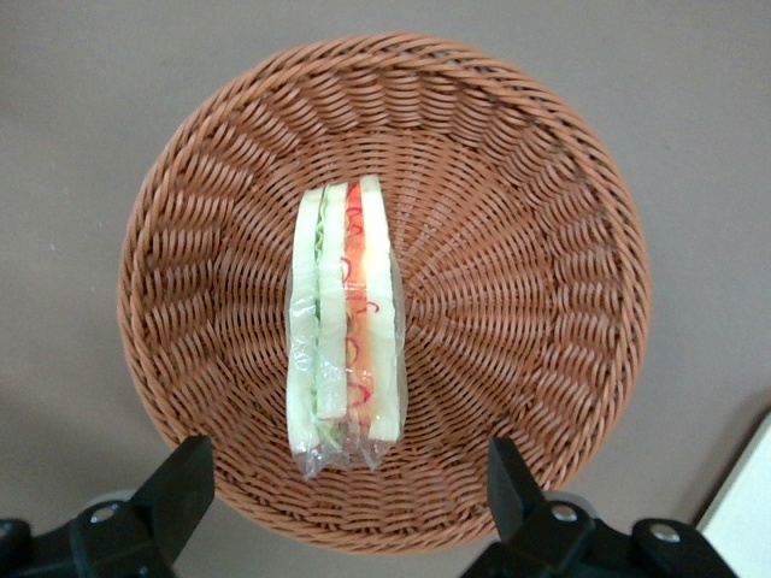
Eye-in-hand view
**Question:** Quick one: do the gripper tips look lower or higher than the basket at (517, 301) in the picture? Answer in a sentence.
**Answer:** In the picture, the gripper tips appear lower than the basket at (517, 301).

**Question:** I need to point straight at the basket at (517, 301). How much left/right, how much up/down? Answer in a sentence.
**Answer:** Move 94 mm right and 26 mm up.

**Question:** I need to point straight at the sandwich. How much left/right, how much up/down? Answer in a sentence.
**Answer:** Move 7 mm left and 35 mm up.

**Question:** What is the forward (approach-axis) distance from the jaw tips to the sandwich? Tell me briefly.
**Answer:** Around 44 mm forward.

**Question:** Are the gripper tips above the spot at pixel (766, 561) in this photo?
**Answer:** Yes.

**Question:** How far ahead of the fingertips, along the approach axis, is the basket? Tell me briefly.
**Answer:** 138 mm along the approach axis.

